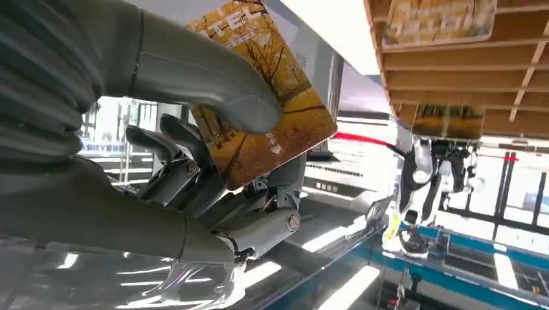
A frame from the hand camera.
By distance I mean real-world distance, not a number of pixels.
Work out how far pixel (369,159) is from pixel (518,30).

approx. 25.6 feet

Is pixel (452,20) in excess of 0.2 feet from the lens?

yes

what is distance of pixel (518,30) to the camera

approx. 0.6 feet

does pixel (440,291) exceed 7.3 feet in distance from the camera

yes

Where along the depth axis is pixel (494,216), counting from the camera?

approx. 21.4 feet

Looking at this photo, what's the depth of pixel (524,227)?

approx. 20.5 feet

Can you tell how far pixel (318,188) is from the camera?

approx. 27.5 feet

